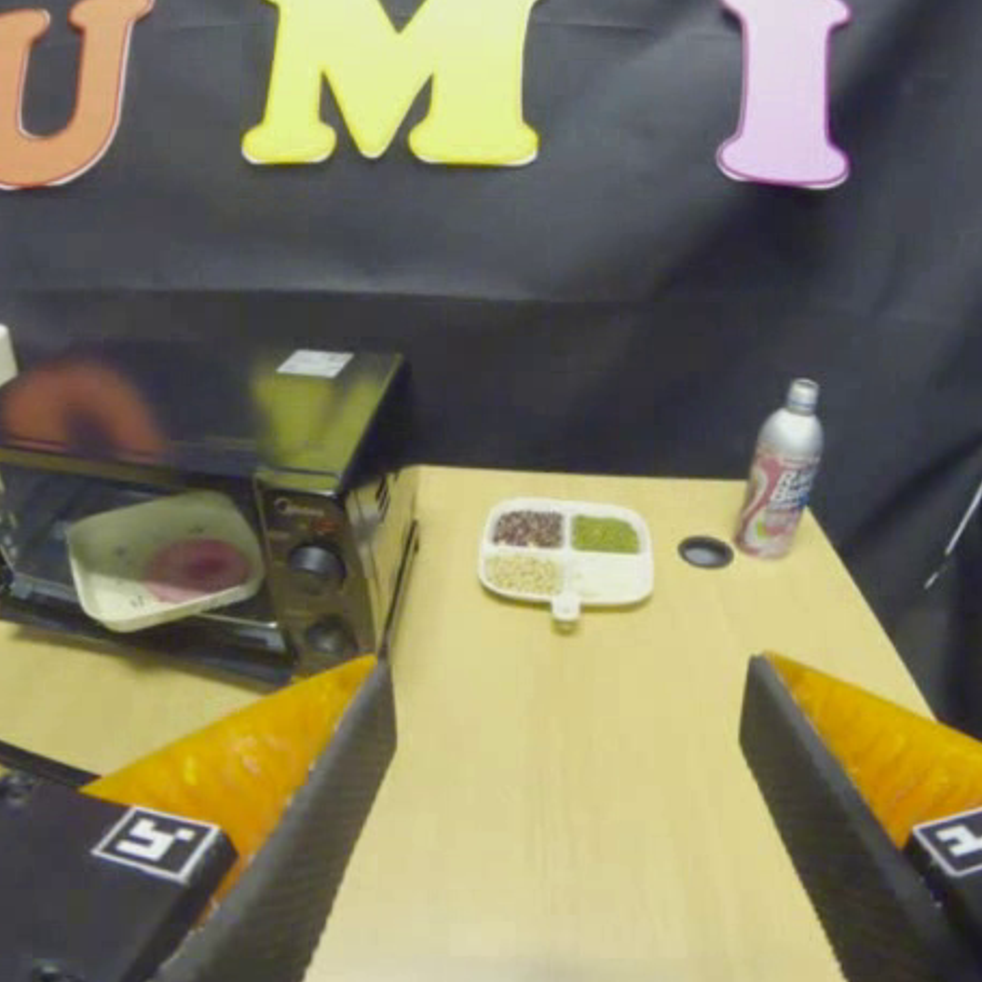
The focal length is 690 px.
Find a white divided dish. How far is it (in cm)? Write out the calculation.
Pixel: (555, 575)
Opposite edges: (478, 554), (652, 569)
Span in the image = √((652 − 478)² + (569 − 554)²) = 175 px
True span ≈ 15.9 cm
Distance from the camera = focal length × true span / span in the image = 690 × 15.9 / 175 = 62.7 cm
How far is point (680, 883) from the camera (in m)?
0.305
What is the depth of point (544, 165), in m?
0.727
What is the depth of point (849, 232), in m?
0.746
